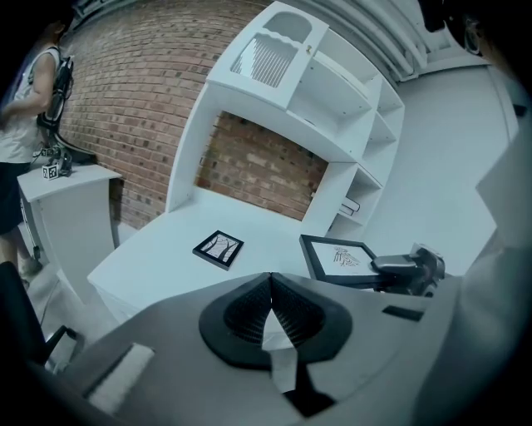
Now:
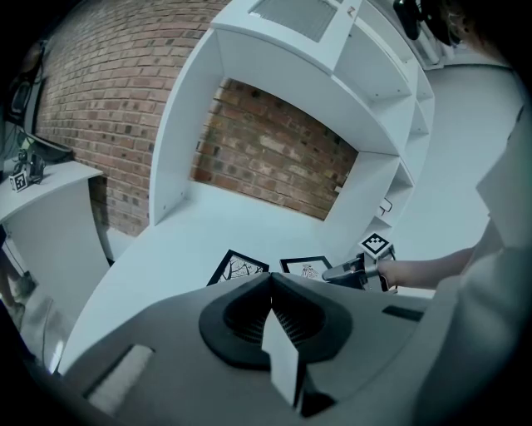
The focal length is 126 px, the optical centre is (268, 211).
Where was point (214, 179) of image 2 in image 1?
[212, 186]
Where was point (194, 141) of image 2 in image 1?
[198, 157]
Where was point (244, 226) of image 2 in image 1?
[232, 220]
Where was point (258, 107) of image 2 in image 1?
[246, 132]
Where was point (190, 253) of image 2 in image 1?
[191, 230]
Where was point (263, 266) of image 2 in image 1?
[239, 243]
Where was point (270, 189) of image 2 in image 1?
[256, 194]
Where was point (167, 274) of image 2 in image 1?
[176, 238]
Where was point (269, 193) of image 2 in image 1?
[255, 198]
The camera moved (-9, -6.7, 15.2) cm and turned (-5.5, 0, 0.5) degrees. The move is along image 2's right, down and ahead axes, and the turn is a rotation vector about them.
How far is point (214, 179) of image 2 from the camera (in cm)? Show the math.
In image 1: (212, 186)
Lens distortion: small
Without the rotation = (212, 186) rotated by (5.5, 0, -0.5) degrees = (210, 174)
Disparity in y = 174 − 179 = -5 px, too small to triangulate
Estimated depth ≈ 54.9 cm
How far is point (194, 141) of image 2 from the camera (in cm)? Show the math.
In image 1: (198, 157)
Lens distortion: too large to triangulate
Estimated depth ≈ 38.2 cm
